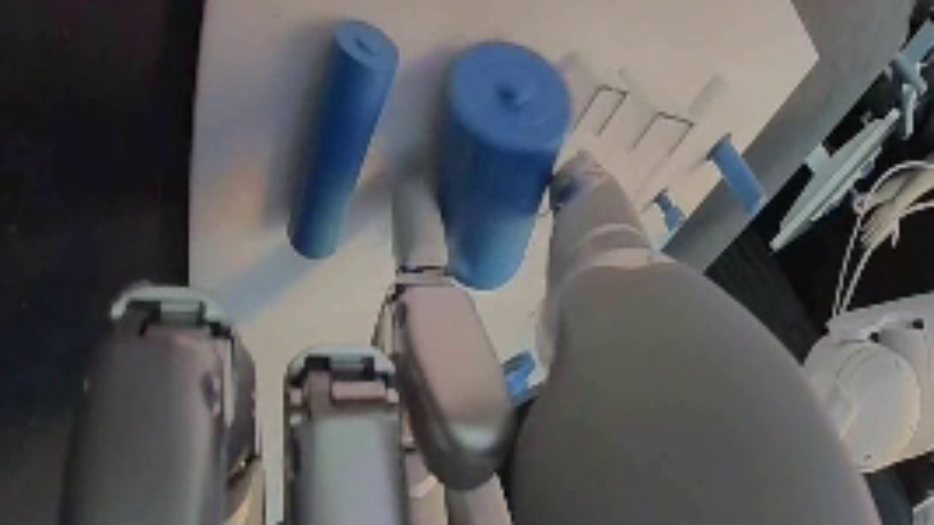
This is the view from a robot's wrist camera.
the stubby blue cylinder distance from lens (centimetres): 10.9
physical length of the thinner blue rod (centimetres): 4.8
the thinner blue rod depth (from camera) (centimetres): 9.0
